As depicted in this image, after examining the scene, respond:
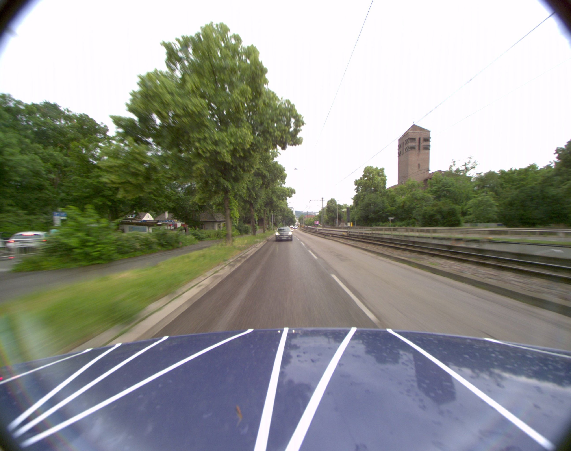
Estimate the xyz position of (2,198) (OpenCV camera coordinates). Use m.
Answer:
(-24.76, -2.54, 17.44)

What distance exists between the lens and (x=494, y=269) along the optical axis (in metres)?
7.08

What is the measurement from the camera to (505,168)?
45.5 meters

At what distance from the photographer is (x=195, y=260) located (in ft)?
27.6

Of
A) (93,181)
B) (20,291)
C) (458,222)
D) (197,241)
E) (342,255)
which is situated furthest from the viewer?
(458,222)

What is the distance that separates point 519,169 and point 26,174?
8315 cm

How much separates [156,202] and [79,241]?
67.9 feet

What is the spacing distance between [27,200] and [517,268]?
118 feet

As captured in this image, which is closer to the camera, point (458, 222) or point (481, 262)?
point (481, 262)

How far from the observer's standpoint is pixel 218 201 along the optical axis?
20.3m

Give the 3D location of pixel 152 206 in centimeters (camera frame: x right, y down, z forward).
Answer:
(-1706, -269, 2562)

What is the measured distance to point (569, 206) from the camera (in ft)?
68.8

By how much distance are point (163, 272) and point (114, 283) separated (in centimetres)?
155

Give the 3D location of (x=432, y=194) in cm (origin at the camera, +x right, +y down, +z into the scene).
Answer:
(3358, -761, 4628)

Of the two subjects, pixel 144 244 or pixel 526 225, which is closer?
pixel 144 244

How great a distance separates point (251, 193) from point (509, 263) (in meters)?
18.3

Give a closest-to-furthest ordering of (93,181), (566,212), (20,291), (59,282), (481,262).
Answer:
(20,291), (59,282), (481,262), (93,181), (566,212)

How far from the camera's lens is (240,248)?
12.4m

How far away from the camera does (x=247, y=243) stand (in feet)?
50.6

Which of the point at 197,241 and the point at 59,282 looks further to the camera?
the point at 197,241

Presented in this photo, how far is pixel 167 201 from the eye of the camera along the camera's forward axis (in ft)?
93.4

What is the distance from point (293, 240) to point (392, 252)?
12236 mm

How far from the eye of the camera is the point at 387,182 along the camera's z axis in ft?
174
